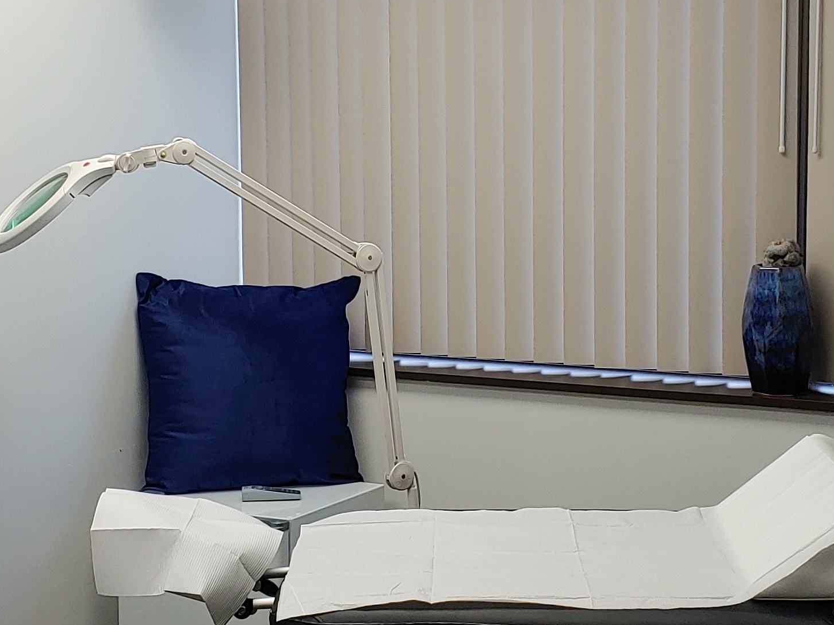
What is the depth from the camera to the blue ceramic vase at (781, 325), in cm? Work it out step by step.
Edge pixels: (777, 240), (777, 393)
True size parallel to the image plane: about 34.7 cm
Size in pixels = 393 - 240 = 153 px
Focal length: about 1670 px
Distance from the camera = focal length * true size / size in pixels = 1670 * 34.7 / 153 = 378.8 cm
